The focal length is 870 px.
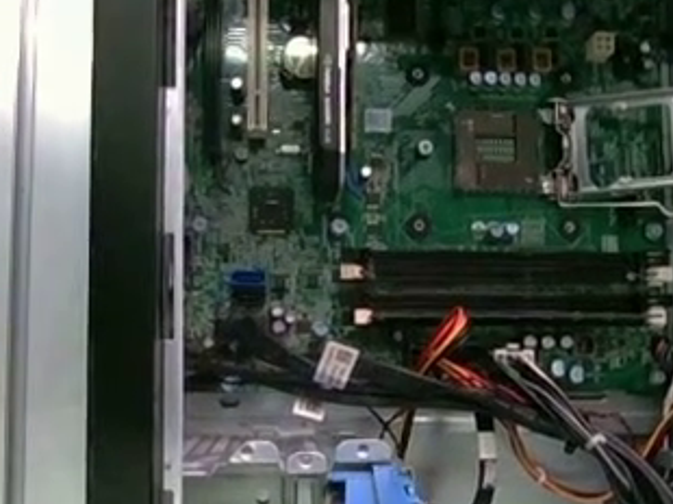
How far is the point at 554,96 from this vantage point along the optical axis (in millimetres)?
433

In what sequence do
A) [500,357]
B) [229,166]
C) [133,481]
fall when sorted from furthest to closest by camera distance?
[229,166] > [500,357] > [133,481]

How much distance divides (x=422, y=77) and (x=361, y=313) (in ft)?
0.405

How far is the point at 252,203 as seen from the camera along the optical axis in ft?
1.356

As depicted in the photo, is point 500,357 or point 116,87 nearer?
point 116,87

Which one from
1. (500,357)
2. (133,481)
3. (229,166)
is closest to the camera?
(133,481)

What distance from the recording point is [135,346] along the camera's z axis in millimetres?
248

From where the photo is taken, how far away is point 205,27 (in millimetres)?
418

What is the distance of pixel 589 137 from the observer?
0.431 meters

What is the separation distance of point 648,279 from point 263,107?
19.9 centimetres

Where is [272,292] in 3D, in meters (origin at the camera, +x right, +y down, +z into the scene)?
(-0.030, 0.019, 0.410)

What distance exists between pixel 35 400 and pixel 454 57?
0.263 m

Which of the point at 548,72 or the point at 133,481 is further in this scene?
the point at 548,72

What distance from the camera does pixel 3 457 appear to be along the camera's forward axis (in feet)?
1.326

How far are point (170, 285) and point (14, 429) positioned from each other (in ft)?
0.648

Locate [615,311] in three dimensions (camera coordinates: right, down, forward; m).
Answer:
(0.134, 0.029, 0.414)

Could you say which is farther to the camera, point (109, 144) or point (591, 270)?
point (591, 270)

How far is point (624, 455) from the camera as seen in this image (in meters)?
0.350

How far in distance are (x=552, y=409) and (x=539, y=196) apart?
116 millimetres

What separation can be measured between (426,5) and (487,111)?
0.061m

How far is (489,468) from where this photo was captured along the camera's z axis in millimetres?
362

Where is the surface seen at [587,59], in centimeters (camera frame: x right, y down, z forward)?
(12.4, -9.5, 43.6)

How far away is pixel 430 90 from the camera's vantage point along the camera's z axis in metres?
0.429
